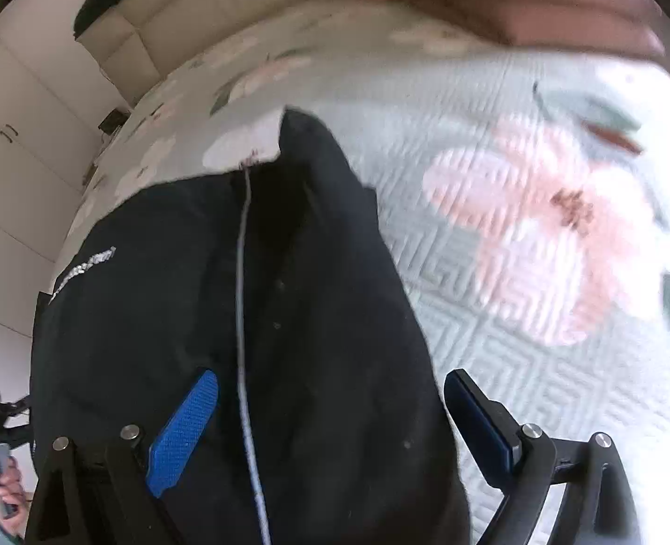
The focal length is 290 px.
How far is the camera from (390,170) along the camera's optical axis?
0.23 m

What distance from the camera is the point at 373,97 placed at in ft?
0.98

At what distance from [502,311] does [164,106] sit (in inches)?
39.85

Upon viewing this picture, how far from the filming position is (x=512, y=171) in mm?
194

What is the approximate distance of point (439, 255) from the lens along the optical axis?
7.31 inches

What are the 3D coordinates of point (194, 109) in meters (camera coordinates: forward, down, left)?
(0.526, -0.372, 0.310)

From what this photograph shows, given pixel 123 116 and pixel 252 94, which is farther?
pixel 123 116

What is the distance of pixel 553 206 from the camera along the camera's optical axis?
170 millimetres

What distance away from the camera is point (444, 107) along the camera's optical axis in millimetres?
253

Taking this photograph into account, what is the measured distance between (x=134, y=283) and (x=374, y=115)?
10.81 inches

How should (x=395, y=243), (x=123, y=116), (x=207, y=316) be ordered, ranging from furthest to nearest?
(x=123, y=116), (x=395, y=243), (x=207, y=316)

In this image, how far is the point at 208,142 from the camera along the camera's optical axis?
0.39m

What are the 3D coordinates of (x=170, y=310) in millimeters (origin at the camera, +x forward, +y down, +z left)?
(163, 22, 104)

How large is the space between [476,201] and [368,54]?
13.68 inches

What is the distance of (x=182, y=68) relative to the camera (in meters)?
0.97

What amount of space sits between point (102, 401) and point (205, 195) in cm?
17.1

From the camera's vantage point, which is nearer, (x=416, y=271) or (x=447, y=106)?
(x=416, y=271)

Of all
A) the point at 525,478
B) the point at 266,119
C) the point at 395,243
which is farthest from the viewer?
the point at 266,119

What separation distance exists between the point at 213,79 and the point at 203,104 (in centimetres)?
18.2

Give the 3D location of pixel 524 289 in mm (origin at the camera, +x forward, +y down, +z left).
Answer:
(155, 9, -118)

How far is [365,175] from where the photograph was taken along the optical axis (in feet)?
0.79

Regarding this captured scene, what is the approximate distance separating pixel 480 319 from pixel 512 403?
0.179 feet
